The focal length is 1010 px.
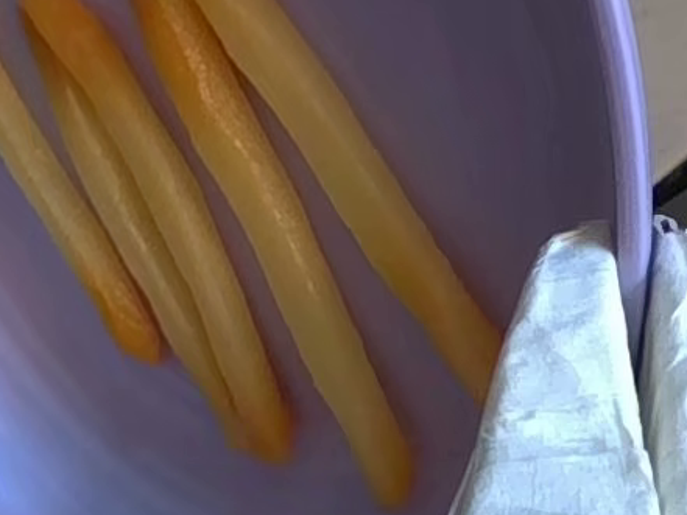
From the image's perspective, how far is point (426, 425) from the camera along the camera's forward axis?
178mm

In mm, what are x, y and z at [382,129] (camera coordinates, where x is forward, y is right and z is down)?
(174, 7, -22)

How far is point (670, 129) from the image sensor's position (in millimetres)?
284

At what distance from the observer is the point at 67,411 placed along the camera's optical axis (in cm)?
22.2

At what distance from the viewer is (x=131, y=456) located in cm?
21.6

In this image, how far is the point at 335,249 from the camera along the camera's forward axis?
18.4 cm

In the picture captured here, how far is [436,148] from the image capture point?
167 millimetres

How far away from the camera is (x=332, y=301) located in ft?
0.59

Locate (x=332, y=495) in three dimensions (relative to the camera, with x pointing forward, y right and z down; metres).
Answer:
(0.191, -0.002, 0.045)

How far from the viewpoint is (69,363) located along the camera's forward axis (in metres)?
0.22

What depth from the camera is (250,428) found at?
0.650ft
